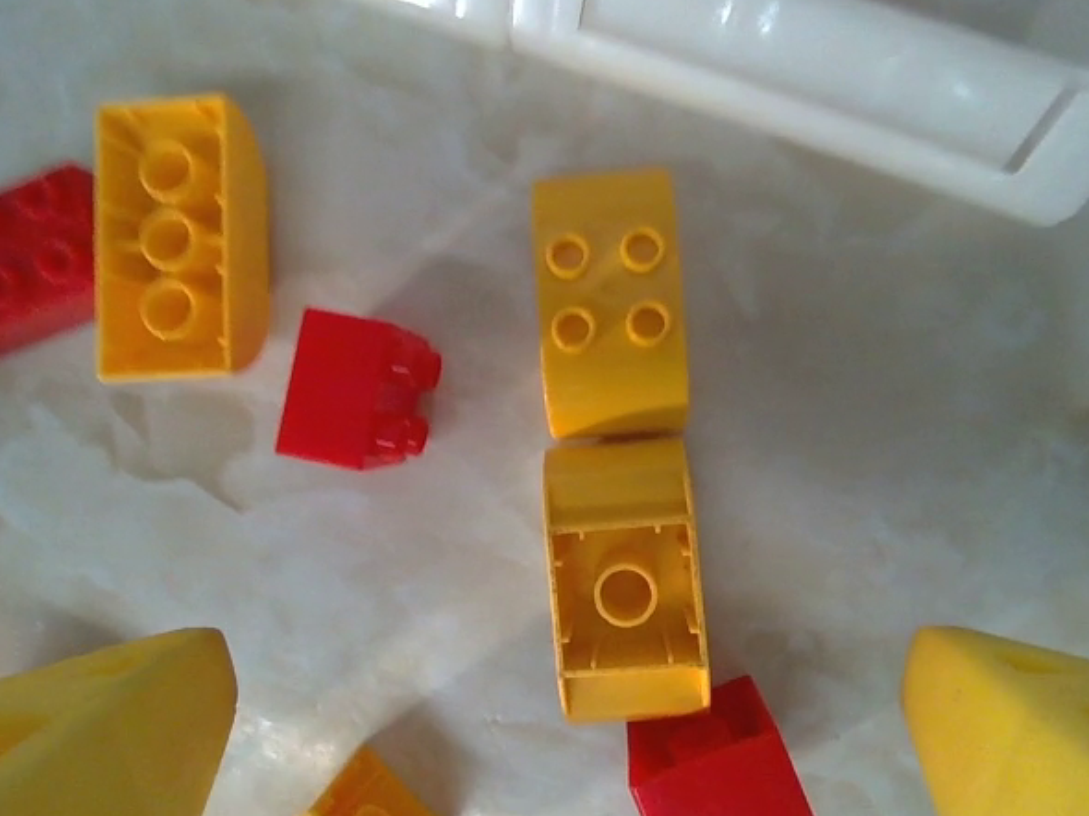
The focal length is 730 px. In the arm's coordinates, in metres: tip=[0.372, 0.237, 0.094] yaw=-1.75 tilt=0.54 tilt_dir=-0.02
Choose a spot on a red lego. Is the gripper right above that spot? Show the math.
Red lego: at (34, 229)
Spot straight below the gripper: (595, 580)
Error right in the image ≈ -0.130 m
Error up in the image ≈ 0.079 m
Image right, in the arm's axes = (cos(yaw), sin(yaw)) = (cos(-1.75), sin(-1.75)) = (-0.178, -0.984)
Image up, in the arm's axes = (-sin(yaw), cos(yaw)) = (0.984, -0.178)
Move = error right × image right + error up × image up = -0.130 × (-0.178, -0.984) + 0.079 × (0.984, -0.178) = (0.101, 0.114) m
New position = tip + move = (0.372, 0.237) + (0.101, 0.114) = (0.473, 0.351) m
Distance to move = √(0.101² + 0.114²) = 0.152 m
Lined up (within 0.02 m)? 0.152 ≥ 0.02, so no
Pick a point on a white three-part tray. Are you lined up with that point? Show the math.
White three-part tray: at (984, 76)
Spot straight below the gripper: (595, 580)
Error right in the image ≈ 0.073 m
Error up in the image ≈ 0.096 m
Image right, in the arm's axes = (cos(yaw), sin(yaw)) = (cos(-1.75), sin(-1.75)) = (-0.178, -0.984)
Image up, in the arm's axes = (-sin(yaw), cos(yaw)) = (0.984, -0.178)
Move = error right × image right + error up × image up = 0.073 × (-0.178, -0.984) + 0.096 × (0.984, -0.178) = (0.081, -0.089) m
New position = tip + move = (0.372, 0.237) + (0.081, -0.089) = (0.453, 0.148) m
Distance to move = √(0.081² + (-0.089)²) = 0.120 m
Lined up (within 0.02 m)? 0.120 ≥ 0.02, so no
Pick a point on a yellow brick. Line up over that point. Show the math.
Yellow brick: at (181, 244)
Spot straight below the gripper: (595, 580)
Error right in the image ≈ -0.096 m
Error up in the image ≈ 0.075 m
Image right, in the arm's axes = (cos(yaw), sin(yaw)) = (cos(-1.75), sin(-1.75)) = (-0.178, -0.984)
Image up, in the arm's axes = (-sin(yaw), cos(yaw)) = (0.984, -0.178)
Move = error right × image right + error up × image up = -0.096 × (-0.178, -0.984) + 0.075 × (0.984, -0.178) = (0.091, 0.081) m
New position = tip + move = (0.372, 0.237) + (0.091, 0.081) = (0.463, 0.318) m
Distance to move = √(0.091² + 0.081²) = 0.122 m
Lined up already (within 0.02 m)? 0.122 ≥ 0.02, so no
